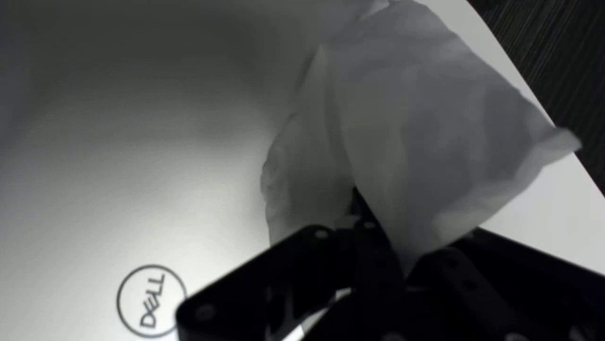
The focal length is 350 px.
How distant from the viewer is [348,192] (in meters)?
0.153

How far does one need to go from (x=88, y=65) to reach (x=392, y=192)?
0.570 feet

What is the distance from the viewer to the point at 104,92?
7.35 inches

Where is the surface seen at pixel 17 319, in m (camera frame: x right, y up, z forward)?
(-0.153, -0.079, 0.185)

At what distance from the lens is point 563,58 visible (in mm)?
981

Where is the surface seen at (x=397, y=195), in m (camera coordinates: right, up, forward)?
(0.032, -0.008, 0.119)

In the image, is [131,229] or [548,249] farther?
[548,249]

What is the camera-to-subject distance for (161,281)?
0.184 metres

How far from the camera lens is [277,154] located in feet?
0.589

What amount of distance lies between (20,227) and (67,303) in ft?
0.158

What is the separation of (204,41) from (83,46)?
0.065 metres

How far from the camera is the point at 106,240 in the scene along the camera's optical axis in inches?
7.28

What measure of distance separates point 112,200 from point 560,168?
257 mm

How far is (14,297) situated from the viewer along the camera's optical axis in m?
0.186

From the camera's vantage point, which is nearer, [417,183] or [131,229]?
[417,183]

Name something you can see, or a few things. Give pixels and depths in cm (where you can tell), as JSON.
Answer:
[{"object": "laptop lid", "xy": [118, 180], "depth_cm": 18.6}, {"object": "tissue", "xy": [425, 119]}]

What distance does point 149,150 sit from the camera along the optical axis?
0.609 ft
